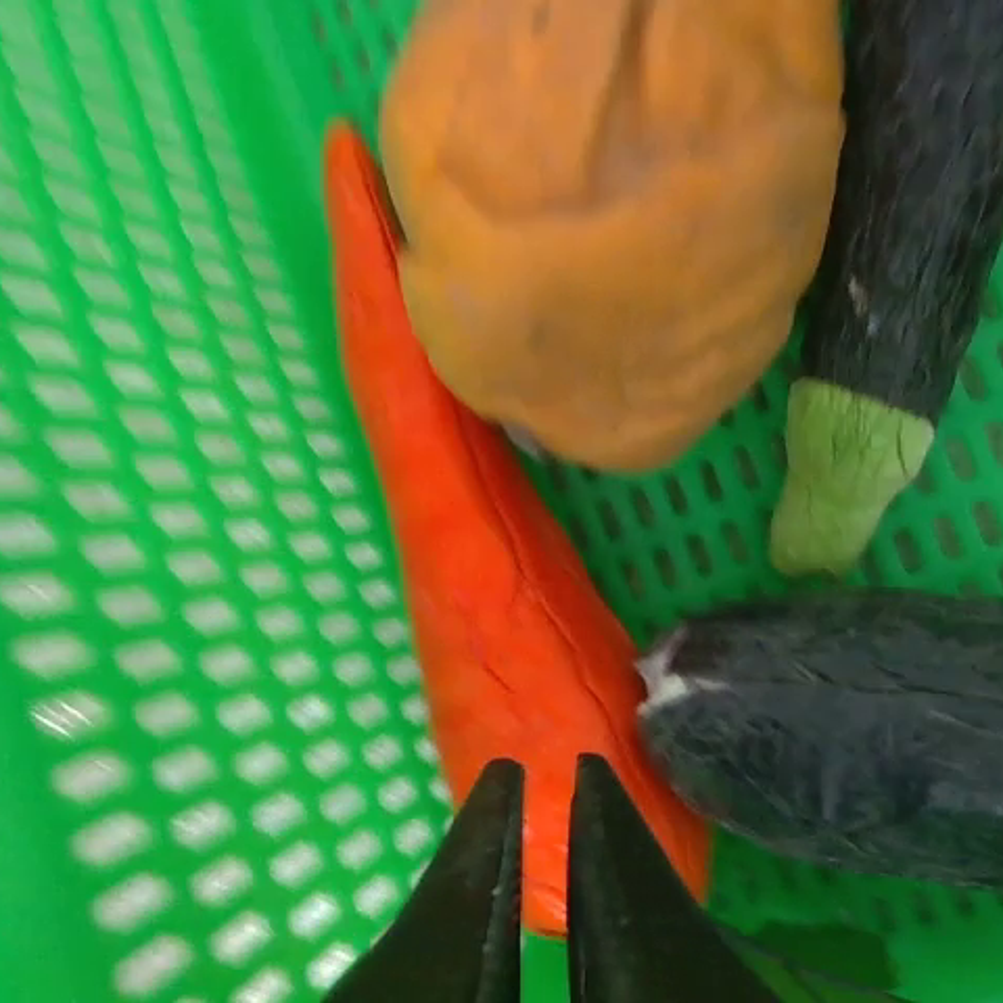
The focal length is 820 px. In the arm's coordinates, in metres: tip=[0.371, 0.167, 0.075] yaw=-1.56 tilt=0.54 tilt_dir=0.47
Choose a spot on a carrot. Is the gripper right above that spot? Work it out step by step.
Carrot: pixel (531, 680)
Spot straight below the gripper: (588, 746)
Offset right in the image: about -0.008 m
Offset up in the image: about 0.009 m
Image right, in the arm's axes = (cos(yaw), sin(yaw)) = (cos(-1.56), sin(-1.56)) = (0.011, -1.000)
Image up, in the arm's axes = (-sin(yaw), cos(yaw)) = (1.000, 0.011)
Move = offset right * image right + offset up * image up = -0.008 * (0.011, -1.000) + 0.009 * (1.000, 0.011) = (0.009, 0.008) m
New position = tip + move = (0.371, 0.167) + (0.009, 0.008) = (0.380, 0.175) m
Distance to move = sqrt(0.009^2 + 0.008^2) = 0.012 m
Lined up (within 0.02 m)? 0.012 < 0.02, so yes
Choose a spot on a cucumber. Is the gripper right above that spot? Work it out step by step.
Cucumber: pixel (968, 742)
Spot straight below the gripper: (588, 746)
Offset right in the image: about 0.050 m
Offset up in the image: about 0.004 m
Image right, in the arm's axes = (cos(yaw), sin(yaw)) = (cos(-1.56), sin(-1.56)) = (0.011, -1.000)
Image up, in the arm's axes = (-sin(yaw), cos(yaw)) = (1.000, 0.011)
Move = offset right * image right + offset up * image up = 0.050 * (0.011, -1.000) + 0.004 * (1.000, 0.011) = (0.005, -0.050) m
New position = tip + move = (0.371, 0.167) + (0.005, -0.050) = (0.376, 0.117) m
Distance to move = sqrt(0.005^2 + (-0.050)^2) = 0.050 m
Lined up (within 0.02 m)? 0.050 >= 0.02, so no
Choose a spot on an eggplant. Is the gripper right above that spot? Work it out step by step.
Eggplant: pixel (953, 82)
Spot straight below the gripper: (588, 746)
Offset right in the image: about 0.050 m
Offset up in the image: about 0.089 m
Image right, in the arm's axes = (cos(yaw), sin(yaw)) = (cos(-1.56), sin(-1.56)) = (0.011, -1.000)
Image up, in the arm's axes = (-sin(yaw), cos(yaw)) = (1.000, 0.011)
Move = offset right * image right + offset up * image up = 0.050 * (0.011, -1.000) + 0.089 * (1.000, 0.011) = (0.090, -0.049) m
New position = tip + move = (0.371, 0.167) + (0.090, -0.049) = (0.461, 0.118) m
Distance to move = sqrt(0.090^2 + (-0.049)^2) = 0.102 m
Lined up (within 0.02 m)? 0.102 >= 0.02, so no
